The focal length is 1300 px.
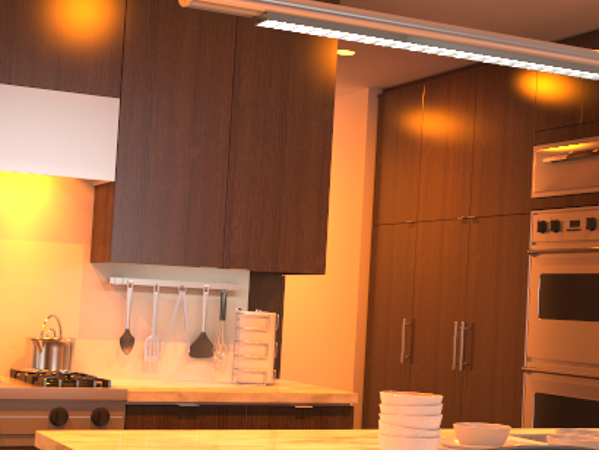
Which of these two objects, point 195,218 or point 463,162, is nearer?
point 195,218

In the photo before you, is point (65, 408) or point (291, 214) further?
point (291, 214)

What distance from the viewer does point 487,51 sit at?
2.90 metres

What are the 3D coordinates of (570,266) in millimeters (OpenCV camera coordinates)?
(1251, 193, 5901)

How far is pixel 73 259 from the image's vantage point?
528cm

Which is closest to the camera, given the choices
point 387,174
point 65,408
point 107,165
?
point 65,408

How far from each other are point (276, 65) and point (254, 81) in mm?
119

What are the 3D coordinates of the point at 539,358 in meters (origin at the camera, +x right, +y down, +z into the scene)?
(1.15, 0.64, 6.11)

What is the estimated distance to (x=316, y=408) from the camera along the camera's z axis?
16.3 feet

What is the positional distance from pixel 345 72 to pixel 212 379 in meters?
2.60

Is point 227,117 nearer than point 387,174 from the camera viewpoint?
Yes

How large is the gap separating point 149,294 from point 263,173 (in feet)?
2.25

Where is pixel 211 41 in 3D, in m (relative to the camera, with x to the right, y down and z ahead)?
(-0.34, -0.72, 5.21)

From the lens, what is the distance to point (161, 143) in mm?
5120

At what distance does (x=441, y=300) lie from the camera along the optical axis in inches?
277

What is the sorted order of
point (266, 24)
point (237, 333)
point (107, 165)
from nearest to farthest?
point (266, 24)
point (107, 165)
point (237, 333)

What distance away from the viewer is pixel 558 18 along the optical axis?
576 centimetres

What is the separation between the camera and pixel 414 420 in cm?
275

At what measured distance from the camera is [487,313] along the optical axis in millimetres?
6579

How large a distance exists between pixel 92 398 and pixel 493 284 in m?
2.60

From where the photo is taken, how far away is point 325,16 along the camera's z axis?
8.96ft

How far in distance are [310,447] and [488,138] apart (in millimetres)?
3915

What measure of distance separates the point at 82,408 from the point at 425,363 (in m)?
2.92
